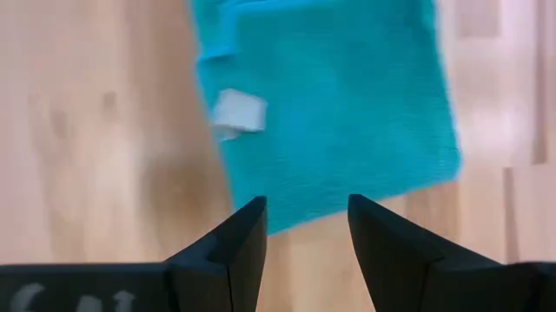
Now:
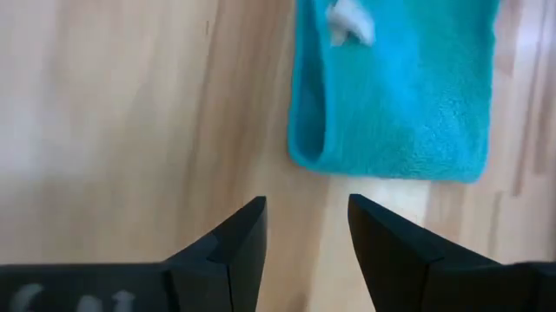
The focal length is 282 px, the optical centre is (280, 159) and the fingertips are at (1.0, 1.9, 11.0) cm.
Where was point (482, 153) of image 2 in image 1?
[451, 150]
